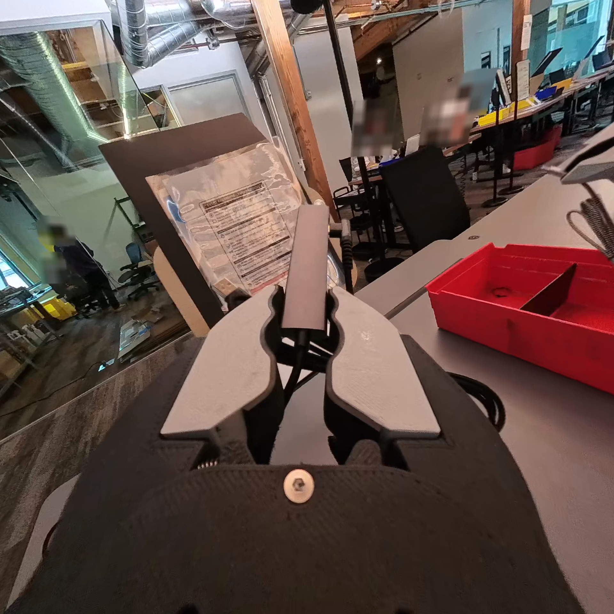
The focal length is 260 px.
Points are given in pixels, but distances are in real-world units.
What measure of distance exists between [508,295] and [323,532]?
66.2cm

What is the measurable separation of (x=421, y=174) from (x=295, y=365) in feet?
4.041

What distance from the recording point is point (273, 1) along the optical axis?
7.584 feet

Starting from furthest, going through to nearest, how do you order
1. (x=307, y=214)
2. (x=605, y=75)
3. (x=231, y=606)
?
(x=605, y=75) > (x=307, y=214) > (x=231, y=606)

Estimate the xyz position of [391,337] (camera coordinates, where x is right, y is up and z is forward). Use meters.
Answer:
(0.030, -0.011, 0.093)

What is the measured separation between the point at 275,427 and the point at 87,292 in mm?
5997

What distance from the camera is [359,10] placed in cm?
421.2

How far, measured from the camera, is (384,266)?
2.305 meters

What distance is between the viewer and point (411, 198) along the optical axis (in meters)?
1.041

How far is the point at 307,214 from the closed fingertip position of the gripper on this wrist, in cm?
5.4

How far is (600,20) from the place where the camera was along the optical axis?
4201 millimetres

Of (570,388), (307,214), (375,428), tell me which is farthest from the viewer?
(570,388)

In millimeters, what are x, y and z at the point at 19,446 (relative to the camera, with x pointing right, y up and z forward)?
(-2224, -1079, 1992)

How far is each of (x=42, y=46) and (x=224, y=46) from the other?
1.878 metres

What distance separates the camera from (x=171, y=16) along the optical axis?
2450 mm

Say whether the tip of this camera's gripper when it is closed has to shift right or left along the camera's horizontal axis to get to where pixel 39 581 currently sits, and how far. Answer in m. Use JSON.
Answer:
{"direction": "left", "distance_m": 0.043}

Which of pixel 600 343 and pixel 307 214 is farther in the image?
pixel 600 343

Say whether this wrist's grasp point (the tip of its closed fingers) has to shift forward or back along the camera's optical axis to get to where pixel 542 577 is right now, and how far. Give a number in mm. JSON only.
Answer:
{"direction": "back", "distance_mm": 102}

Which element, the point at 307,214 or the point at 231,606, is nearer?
the point at 231,606

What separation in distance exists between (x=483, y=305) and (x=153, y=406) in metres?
0.468

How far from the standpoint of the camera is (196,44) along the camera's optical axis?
3099mm

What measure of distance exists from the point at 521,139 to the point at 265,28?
12.017 ft

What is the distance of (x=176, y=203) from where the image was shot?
415 millimetres

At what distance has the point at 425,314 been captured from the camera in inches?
23.20

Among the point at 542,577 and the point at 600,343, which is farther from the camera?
the point at 600,343

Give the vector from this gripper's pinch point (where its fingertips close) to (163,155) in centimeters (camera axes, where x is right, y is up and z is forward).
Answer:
(-25.0, 25.5, 30.6)

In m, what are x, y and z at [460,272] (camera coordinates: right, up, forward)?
(0.321, 0.072, 0.537)
